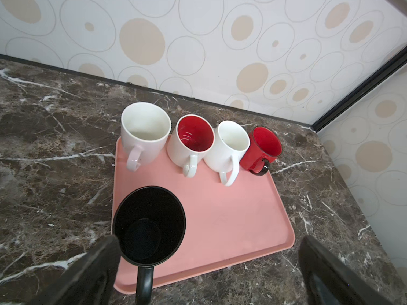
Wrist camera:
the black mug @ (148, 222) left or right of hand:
Left.
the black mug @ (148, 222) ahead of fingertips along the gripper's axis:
15.9cm.
